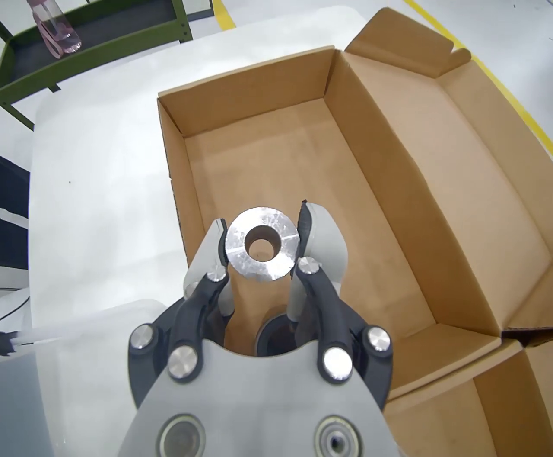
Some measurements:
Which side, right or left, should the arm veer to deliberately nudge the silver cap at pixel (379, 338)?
Right
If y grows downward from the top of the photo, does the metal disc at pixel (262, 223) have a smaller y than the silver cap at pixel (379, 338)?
Yes
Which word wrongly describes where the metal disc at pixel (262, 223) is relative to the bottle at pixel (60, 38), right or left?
Left
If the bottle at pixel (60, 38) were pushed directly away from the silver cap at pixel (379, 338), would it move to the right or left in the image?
Left
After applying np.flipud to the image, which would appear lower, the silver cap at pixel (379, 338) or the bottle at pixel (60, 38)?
The bottle
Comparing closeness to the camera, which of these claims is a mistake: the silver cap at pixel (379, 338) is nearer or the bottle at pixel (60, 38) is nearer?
The bottle is nearer
